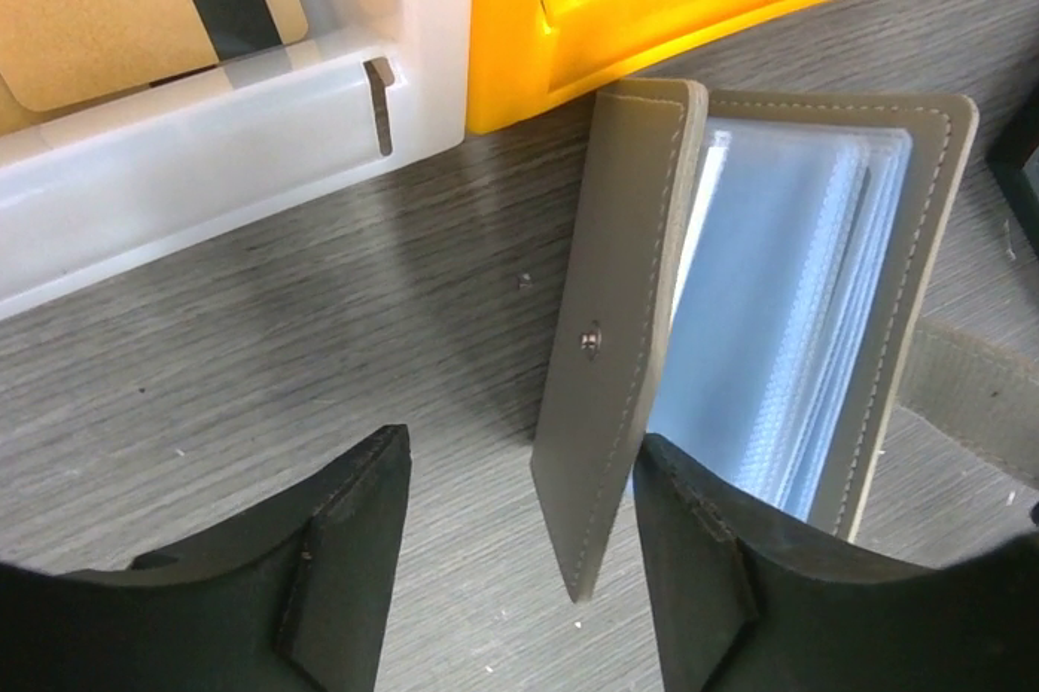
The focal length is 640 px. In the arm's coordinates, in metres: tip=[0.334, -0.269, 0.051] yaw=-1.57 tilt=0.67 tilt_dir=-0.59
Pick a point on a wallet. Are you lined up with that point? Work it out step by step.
Wallet: at (764, 201)
Going straight down, the gripper lands at: (467, 387)
Gap right in the picture ~ 0.049 m
Gap up in the picture ~ 0.053 m
Picture right, in the arm's axes = (cos(yaw), sin(yaw)) = (cos(-1.57), sin(-1.57)) = (0.001, -1.000)
Picture up, in the arm's axes = (-sin(yaw), cos(yaw)) = (1.000, 0.001)
Move = gap right * picture right + gap up * picture up = 0.049 * (0.001, -1.000) + 0.053 * (1.000, 0.001) = (0.053, -0.049) m
Goal = tip + move = (0.334, -0.269) + (0.053, -0.049) = (0.387, -0.318) m
Distance to move = sqrt(0.053**2 + (-0.049)**2) = 0.072 m
Lined up (within 0.02 m)? 0.072 >= 0.02, so no
